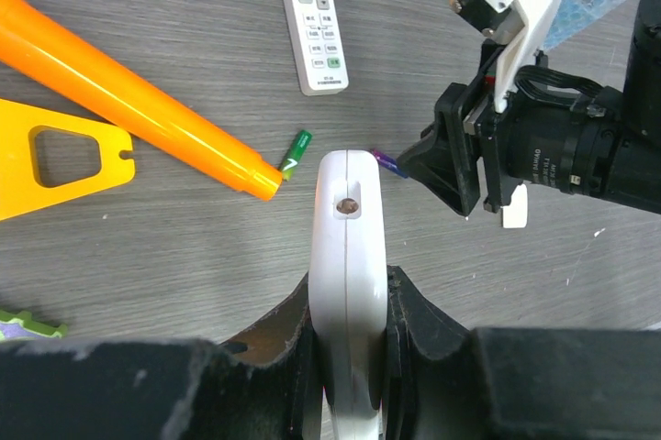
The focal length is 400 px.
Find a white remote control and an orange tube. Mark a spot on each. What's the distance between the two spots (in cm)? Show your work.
White remote control: at (313, 27), depth ≈ 30.5 cm
Orange tube: at (21, 37), depth ≈ 20.7 cm
Gap across the image ≈ 15.1 cm
Depth gap = 30.5 − 20.7 = 9.8 cm
Total distance = √(gap across the image² + depth gap²) = √(15.1² + 9.8²) = 18.0 cm
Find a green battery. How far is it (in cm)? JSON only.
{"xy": [302, 141], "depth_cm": 31.3}
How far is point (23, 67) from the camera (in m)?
0.215
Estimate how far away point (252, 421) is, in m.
0.052
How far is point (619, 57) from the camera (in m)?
0.541
